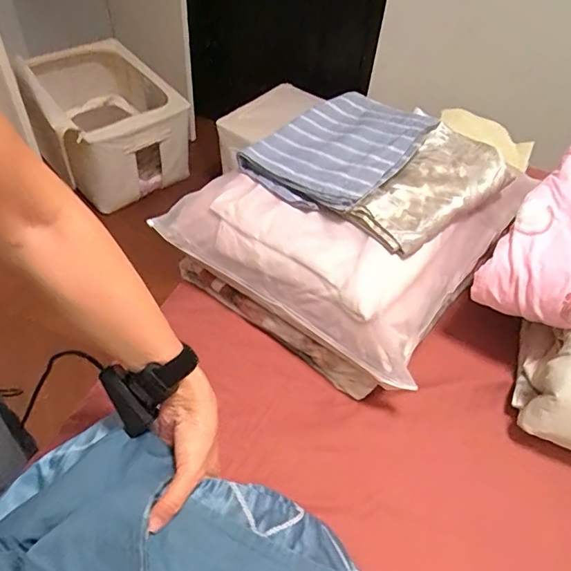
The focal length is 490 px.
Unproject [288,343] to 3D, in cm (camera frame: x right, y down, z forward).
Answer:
(0.5, 8.7, 73.4)

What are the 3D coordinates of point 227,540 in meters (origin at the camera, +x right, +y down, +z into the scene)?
(-0.052, 0.231, 0.446)

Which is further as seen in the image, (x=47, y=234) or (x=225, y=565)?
(x=225, y=565)

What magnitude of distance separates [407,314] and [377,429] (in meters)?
0.16

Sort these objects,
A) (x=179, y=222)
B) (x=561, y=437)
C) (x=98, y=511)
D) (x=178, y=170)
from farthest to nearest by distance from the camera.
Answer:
(x=178, y=170) > (x=179, y=222) > (x=561, y=437) > (x=98, y=511)

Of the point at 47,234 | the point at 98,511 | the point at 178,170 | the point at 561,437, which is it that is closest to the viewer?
the point at 47,234

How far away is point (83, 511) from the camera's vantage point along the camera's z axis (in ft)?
1.43

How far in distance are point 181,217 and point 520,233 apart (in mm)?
488

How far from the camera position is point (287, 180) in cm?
72.8

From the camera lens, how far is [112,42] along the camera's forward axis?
1989mm

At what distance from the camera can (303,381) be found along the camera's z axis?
708 millimetres

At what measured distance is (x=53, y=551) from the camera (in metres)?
0.42

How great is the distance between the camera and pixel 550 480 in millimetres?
622

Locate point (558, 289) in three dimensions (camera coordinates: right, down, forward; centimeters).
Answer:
(33.6, 0.5, 60.8)

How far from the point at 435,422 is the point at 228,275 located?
359 mm

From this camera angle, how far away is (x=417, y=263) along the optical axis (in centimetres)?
67.1

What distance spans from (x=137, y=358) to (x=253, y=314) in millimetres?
324

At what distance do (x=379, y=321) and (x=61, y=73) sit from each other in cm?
188.2

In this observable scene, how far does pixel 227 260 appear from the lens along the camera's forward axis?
72.1 cm

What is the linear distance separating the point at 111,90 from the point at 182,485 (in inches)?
77.03

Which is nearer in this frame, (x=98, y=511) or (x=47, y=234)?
(x=47, y=234)

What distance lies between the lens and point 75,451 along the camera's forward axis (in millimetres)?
539

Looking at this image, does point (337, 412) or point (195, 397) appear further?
point (337, 412)
